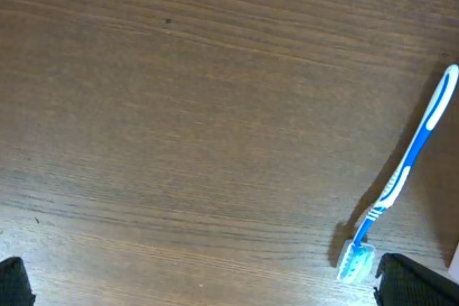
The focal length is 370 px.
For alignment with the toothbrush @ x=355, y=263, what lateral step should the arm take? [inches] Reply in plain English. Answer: The left/right displacement of the toothbrush @ x=355, y=263 relative to the tool tip is 4.8 in right.
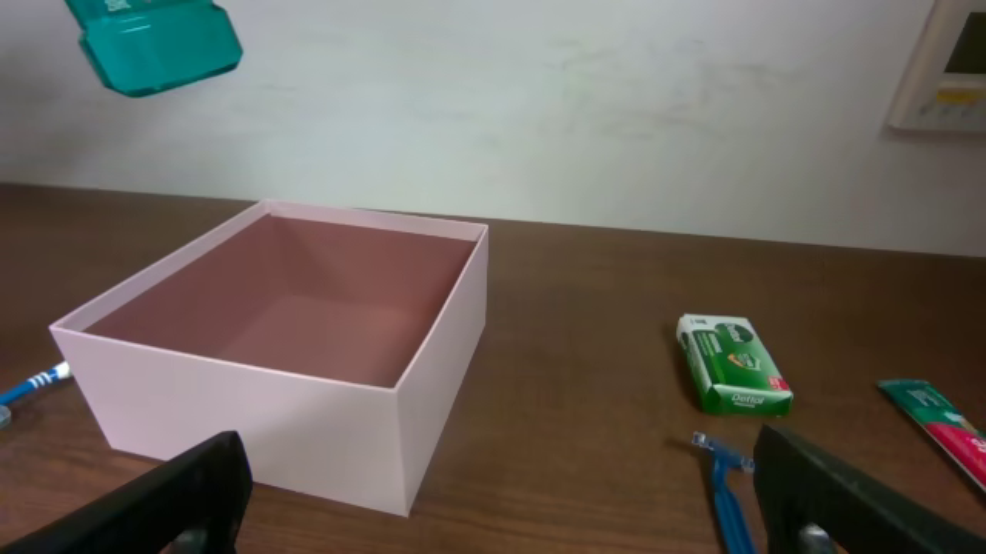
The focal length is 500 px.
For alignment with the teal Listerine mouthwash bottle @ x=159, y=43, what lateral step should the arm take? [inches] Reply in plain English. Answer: The left/right displacement of the teal Listerine mouthwash bottle @ x=159, y=43 relative to the tool tip is 6.8 in left.
